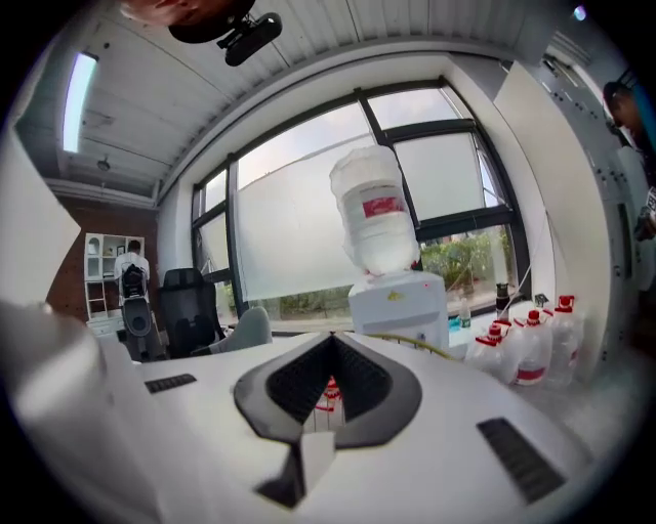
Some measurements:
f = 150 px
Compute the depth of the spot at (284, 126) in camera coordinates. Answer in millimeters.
around 1356 millimeters

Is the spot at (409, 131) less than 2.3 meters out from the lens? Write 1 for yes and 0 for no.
1

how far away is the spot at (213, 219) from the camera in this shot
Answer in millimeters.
around 1760 millimeters

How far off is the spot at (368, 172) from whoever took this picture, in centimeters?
around 46.3 centimeters

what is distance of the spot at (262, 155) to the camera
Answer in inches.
around 58.5 inches

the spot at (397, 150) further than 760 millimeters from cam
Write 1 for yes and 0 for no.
1

